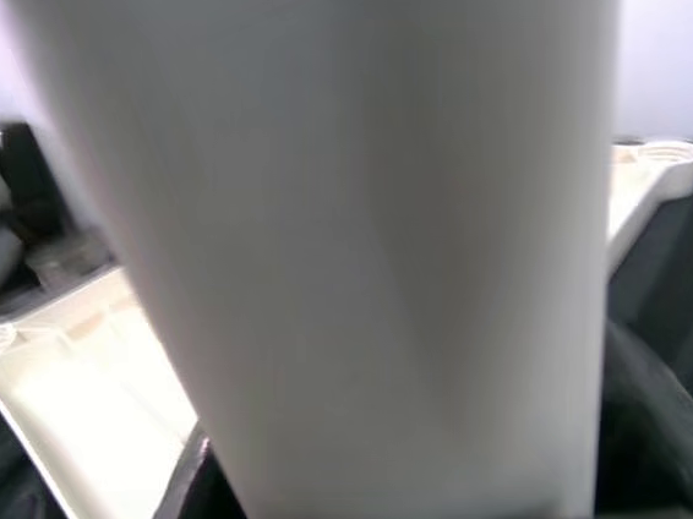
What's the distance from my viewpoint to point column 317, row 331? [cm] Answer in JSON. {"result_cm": 5.5}
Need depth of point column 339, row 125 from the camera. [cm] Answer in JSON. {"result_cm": 4.6}
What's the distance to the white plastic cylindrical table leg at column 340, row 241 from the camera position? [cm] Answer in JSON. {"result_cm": 5.0}
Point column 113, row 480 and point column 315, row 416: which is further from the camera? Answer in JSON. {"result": "point column 113, row 480"}
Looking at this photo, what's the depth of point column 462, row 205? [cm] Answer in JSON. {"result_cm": 4.9}
